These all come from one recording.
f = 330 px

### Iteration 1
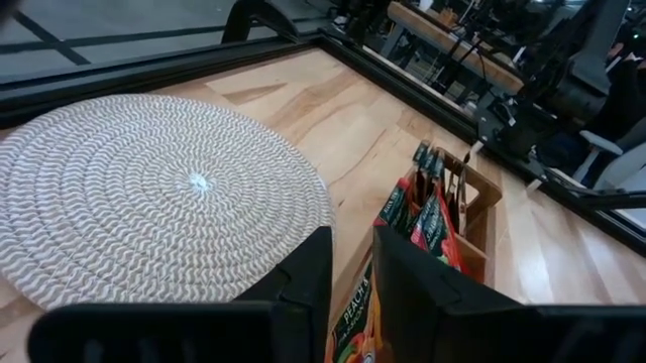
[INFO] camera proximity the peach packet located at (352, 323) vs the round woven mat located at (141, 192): peach packet

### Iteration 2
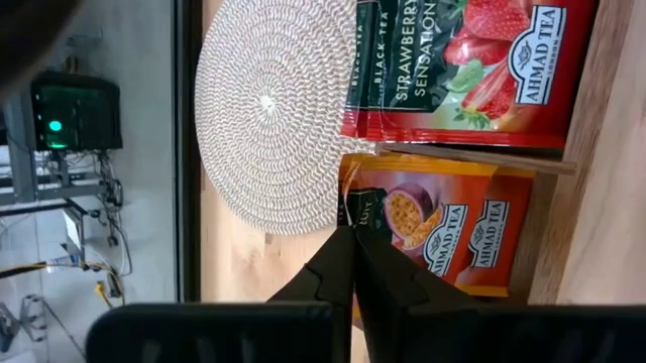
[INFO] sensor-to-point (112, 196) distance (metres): 2.490

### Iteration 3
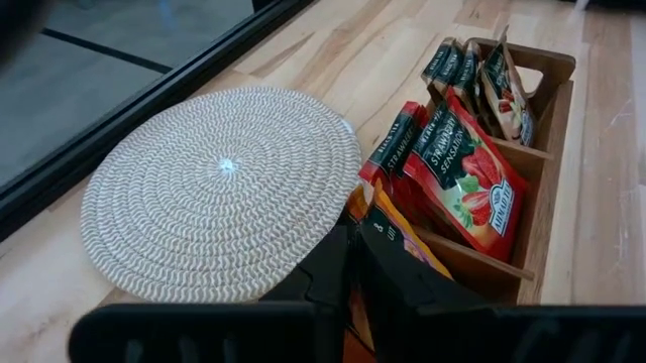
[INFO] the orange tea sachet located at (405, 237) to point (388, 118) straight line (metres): 0.163
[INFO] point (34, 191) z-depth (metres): 0.222
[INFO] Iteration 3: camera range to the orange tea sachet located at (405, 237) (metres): 0.131

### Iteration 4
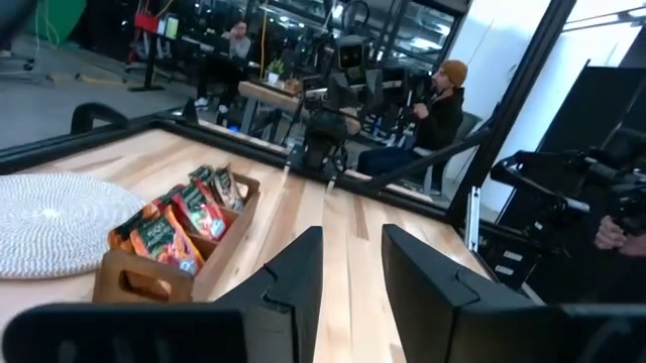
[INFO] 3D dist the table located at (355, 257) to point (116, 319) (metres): 0.474
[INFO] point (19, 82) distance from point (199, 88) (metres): 1.520
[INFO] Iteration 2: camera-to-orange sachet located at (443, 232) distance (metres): 0.133
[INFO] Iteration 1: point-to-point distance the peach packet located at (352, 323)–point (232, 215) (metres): 0.107
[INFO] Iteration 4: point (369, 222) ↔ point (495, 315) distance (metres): 0.595
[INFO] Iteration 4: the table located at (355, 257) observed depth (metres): 0.494
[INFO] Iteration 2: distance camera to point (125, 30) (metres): 2.064
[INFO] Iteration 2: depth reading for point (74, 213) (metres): 2.677
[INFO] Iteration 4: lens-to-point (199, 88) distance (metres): 3.600
